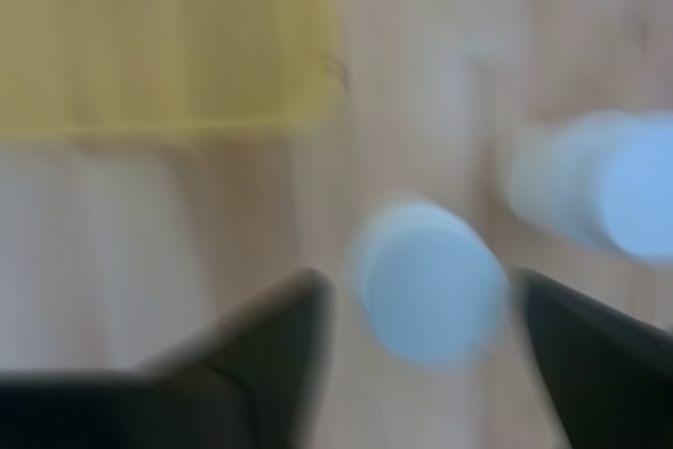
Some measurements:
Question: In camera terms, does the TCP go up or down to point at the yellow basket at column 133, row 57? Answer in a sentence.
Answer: Nudge it up.

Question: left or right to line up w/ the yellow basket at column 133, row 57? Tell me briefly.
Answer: My answer: left.

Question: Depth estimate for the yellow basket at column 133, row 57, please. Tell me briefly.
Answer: Close to 15.9 cm.

